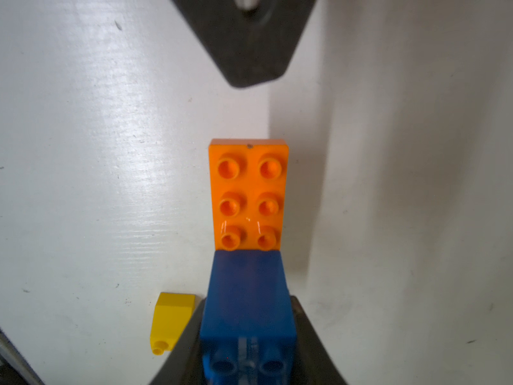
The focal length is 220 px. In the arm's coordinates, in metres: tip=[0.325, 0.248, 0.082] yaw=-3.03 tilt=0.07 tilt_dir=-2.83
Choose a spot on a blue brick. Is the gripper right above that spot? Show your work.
Blue brick: pixel (247, 300)
Going straight down, the gripper lands at: (243, 312)
Gap right in the image ≈ 0.001 m
Gap up in the image ≈ 0.018 m
Image right, in the arm's axes = (cos(yaw), sin(yaw)) = (cos(-3.03), sin(-3.03)) = (-0.994, -0.111)
Image up, in the arm's axes = (-sin(yaw), cos(yaw)) = (0.111, -0.994)
Move = gap right × image right + gap up × image up = 0.001 × (-0.994, -0.111) + 0.018 × (0.111, -0.994) = (0.001, -0.018) m
Goal = tip + move = (0.325, 0.248) + (0.001, -0.018) = (0.326, 0.230) m
Length of the move = √(0.001² + (-0.018)²) = 0.018 m
Lined up (within 0.02 m)? 0.018 < 0.02, so yes
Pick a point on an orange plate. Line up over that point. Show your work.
Orange plate: pixel (249, 189)
Going straight down, the gripper lands at: (243, 312)
Gap right in the image ≈ 0.004 m
Gap up in the image ≈ 0.047 m
Image right, in the arm's axes = (cos(yaw), sin(yaw)) = (cos(-3.03), sin(-3.03)) = (-0.994, -0.111)
Image up, in the arm's axes = (-sin(yaw), cos(yaw)) = (0.111, -0.994)
Move = gap right × image right + gap up × image up = 0.004 × (-0.994, -0.111) + 0.047 × (0.111, -0.994) = (0.001, -0.047) m
Goal = tip + move = (0.325, 0.248) + (0.001, -0.047) = (0.326, 0.201) m
Length of the move = √(0.001² + (-0.047)²) = 0.047 m
Lined up before moving (within 0.02 m)? 0.047 ≥ 0.02, so no
